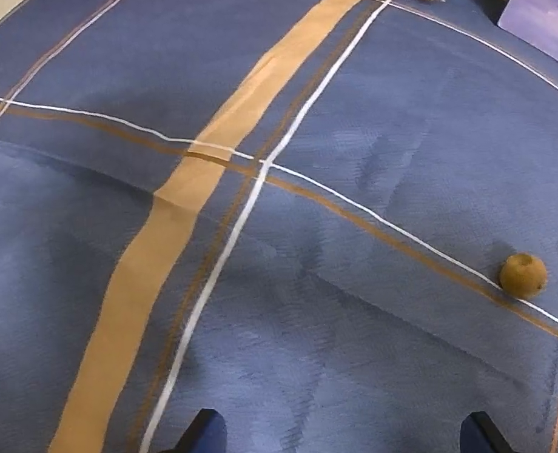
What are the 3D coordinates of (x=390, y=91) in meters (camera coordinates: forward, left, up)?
(0.225, -0.068, 0.091)

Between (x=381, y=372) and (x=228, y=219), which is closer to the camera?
(x=381, y=372)

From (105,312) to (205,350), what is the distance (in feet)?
0.175

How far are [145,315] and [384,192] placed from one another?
5.21 inches

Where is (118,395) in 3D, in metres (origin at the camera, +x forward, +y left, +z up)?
(0.142, 0.074, -0.069)

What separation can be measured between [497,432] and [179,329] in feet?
0.430

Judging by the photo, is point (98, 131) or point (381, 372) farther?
point (98, 131)

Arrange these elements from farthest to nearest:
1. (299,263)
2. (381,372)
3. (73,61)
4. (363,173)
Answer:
(73,61) → (363,173) → (299,263) → (381,372)

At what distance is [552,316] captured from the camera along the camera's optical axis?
0.524ft

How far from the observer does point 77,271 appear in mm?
168

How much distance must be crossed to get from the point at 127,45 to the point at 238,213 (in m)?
0.188

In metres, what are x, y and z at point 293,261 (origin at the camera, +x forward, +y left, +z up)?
(0.170, -0.007, -0.016)

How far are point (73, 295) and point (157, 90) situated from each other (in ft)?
0.446

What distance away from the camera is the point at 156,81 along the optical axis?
0.228 m

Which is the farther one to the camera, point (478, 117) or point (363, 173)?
point (478, 117)

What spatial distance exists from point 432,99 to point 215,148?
0.466 ft

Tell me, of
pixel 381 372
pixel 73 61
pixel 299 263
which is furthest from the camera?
pixel 73 61

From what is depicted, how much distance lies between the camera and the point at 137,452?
0.428ft

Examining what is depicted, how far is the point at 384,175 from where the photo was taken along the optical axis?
0.194 metres

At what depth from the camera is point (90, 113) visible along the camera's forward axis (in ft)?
0.713

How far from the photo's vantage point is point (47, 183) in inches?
7.60

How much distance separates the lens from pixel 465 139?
210 millimetres

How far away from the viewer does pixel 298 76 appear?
228 millimetres
